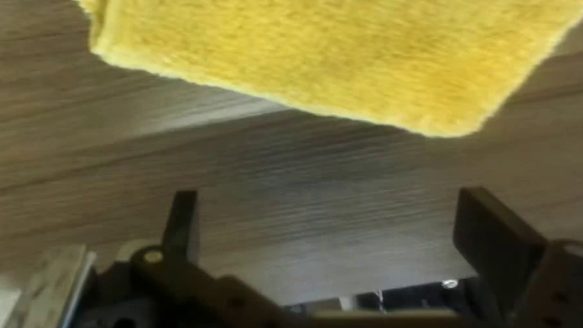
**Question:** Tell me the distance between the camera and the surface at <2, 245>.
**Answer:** Approximately 0.251 m

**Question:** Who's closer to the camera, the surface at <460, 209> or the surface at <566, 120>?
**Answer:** The surface at <460, 209>

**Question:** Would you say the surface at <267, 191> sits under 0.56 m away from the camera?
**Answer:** Yes

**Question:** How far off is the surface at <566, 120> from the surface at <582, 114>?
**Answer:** Approximately 0.007 m

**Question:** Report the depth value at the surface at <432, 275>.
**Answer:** Approximately 0.309 m

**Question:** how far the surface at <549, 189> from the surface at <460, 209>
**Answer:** Approximately 0.127 m

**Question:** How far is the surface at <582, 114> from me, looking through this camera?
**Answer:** Approximately 0.232 m

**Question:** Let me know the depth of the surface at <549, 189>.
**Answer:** Approximately 0.266 m

